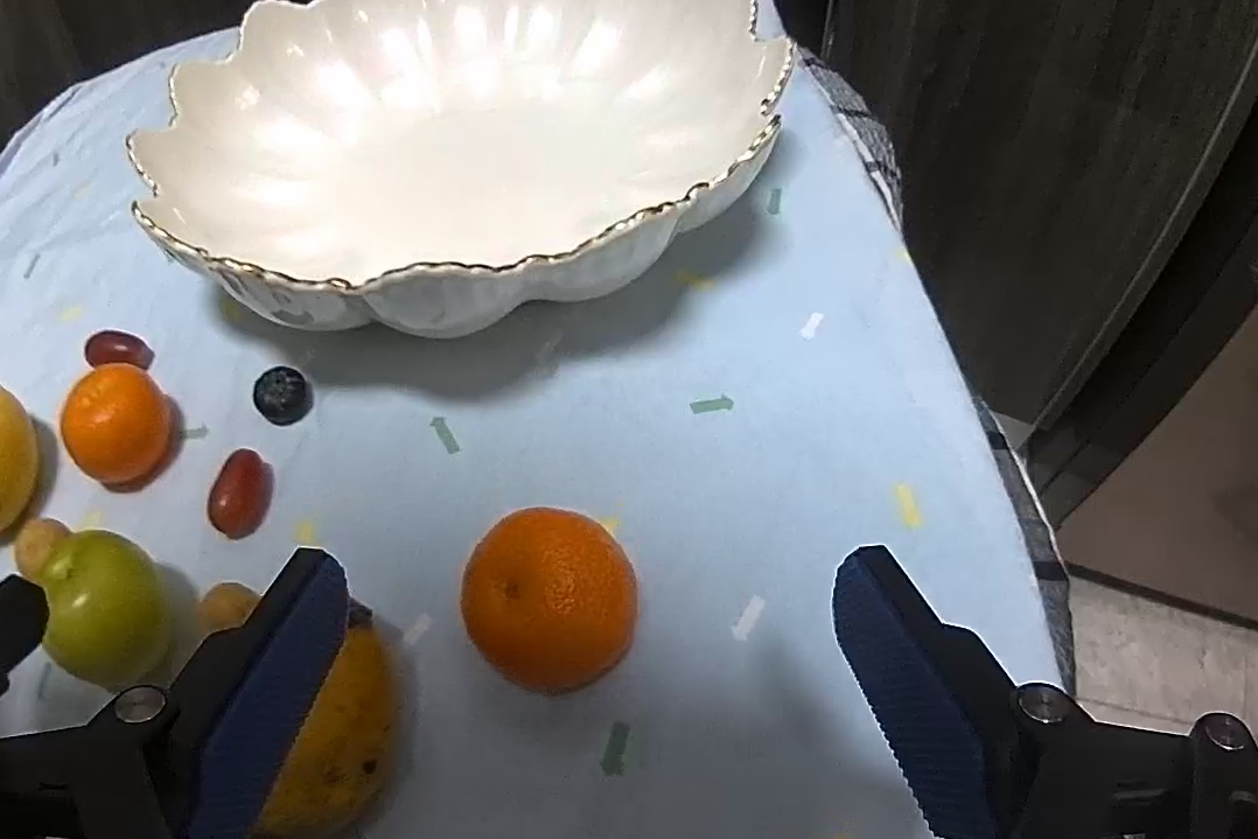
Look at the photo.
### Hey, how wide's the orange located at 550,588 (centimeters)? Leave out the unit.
4

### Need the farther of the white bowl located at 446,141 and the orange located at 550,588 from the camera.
white bowl

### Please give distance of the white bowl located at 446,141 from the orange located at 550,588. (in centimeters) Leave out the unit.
24

